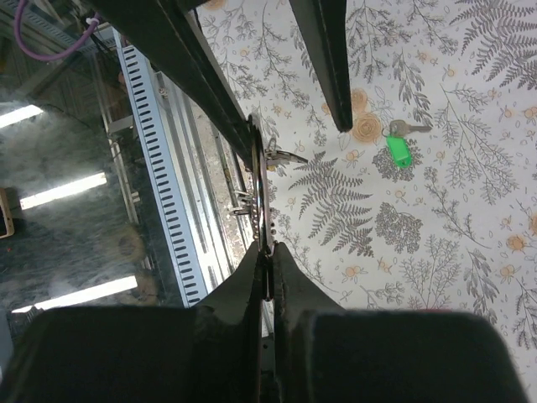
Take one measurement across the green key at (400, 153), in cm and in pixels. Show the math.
Real size: about 4.2 cm
Endpoints: (394, 137), (406, 166)
Size in pixels = sqrt((406 - 394)^2 + (166 - 137)^2) = 31 px
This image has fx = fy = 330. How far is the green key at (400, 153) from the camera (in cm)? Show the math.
Depth = focal length * real size / size in pixels = 330 * 4.2 / 31 = 44.7 cm
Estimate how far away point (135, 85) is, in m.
0.49
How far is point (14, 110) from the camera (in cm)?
52.0
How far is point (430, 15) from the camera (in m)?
0.43
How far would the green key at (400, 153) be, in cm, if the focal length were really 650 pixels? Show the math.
Depth = focal length * real size / size in pixels = 650 * 4.2 / 31 = 88.1 cm
